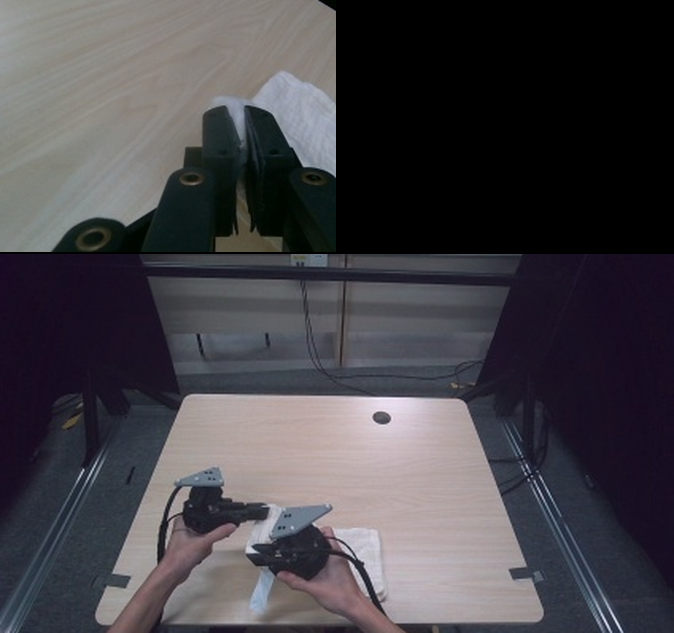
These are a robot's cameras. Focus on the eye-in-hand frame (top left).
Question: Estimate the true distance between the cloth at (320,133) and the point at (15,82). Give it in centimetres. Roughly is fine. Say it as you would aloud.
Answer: Twenty-six centimetres

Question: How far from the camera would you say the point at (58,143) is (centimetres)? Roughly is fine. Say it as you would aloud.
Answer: Twenty-one centimetres

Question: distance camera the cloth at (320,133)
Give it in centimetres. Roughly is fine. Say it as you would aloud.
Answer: Twenty-six centimetres

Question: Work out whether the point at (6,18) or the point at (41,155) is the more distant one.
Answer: The point at (6,18)

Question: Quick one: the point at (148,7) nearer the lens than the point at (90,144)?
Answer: No

